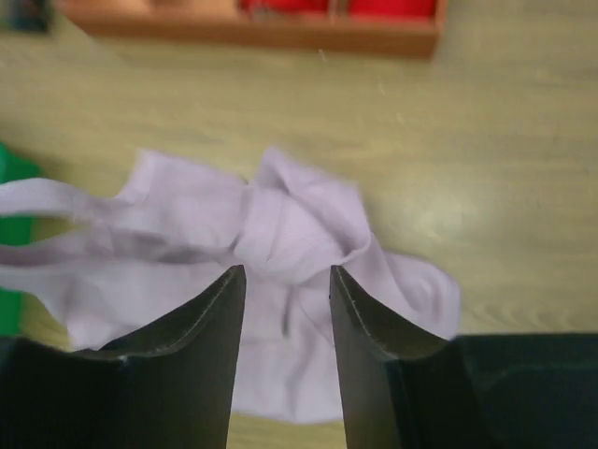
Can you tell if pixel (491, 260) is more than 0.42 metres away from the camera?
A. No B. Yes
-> A
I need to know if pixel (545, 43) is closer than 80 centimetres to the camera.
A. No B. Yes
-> B
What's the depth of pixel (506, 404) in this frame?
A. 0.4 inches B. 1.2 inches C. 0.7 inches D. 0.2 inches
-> B
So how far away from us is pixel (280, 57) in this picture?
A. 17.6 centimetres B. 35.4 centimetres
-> B
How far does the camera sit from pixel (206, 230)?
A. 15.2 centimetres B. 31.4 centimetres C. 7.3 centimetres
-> B
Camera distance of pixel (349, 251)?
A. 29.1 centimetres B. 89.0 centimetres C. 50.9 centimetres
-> A
